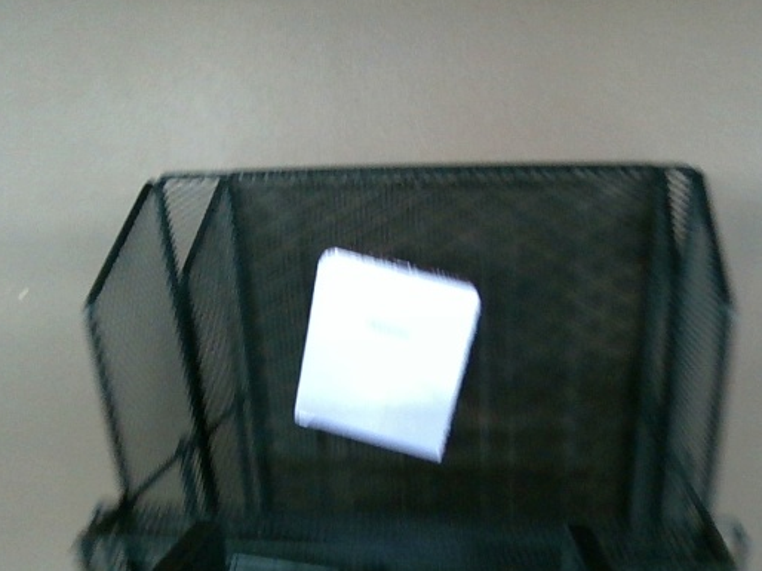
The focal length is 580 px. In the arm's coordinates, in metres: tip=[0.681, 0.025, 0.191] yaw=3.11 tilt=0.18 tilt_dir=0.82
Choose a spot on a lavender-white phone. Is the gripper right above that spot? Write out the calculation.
Lavender-white phone: at (386, 355)
Spot straight below the gripper: (436, 406)
Gap right in the image ≈ -0.022 m
Gap up in the image ≈ 0.024 m
Image right, in the arm's axes = (cos(yaw), sin(yaw)) = (cos(3.11), sin(3.11)) = (-1.000, 0.032)
Image up, in the arm's axes = (-sin(yaw), cos(yaw)) = (-0.032, -1.000)
Move = gap right · image right + gap up · image up = -0.022 · (-1.000, 0.032) + 0.024 · (-0.032, -1.000) = (0.021, -0.025) m
New position = tip + move = (0.681, 0.025) + (0.021, -0.025) = (0.702, 0.000) m
Distance to move = √(0.021² + (-0.025)²) = 0.033 m
Lined up (within 0.02 m)? 0.033 ≥ 0.02, so no
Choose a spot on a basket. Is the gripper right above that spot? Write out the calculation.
Basket: at (670, 344)
Spot straight below the gripper: (436, 406)
Gap right in the image ≈ 0.110 m
Gap up in the image ≈ 0.023 m
Image right, in the arm's axes = (cos(yaw), sin(yaw)) = (cos(3.11), sin(3.11)) = (-1.000, 0.032)
Image up, in the arm's axes = (-sin(yaw), cos(yaw)) = (-0.032, -1.000)
Move = gap right · image right + gap up · image up = 0.110 · (-1.000, 0.032) + 0.023 · (-0.032, -1.000) = (-0.111, -0.019) m
New position = tip + move = (0.681, 0.025) + (-0.111, -0.019) = (0.570, 0.006) m
Distance to move = √((-0.111)² + (-0.019)²) = 0.113 m
Lined up (within 0.02 m)? 0.113 ≥ 0.02, so no
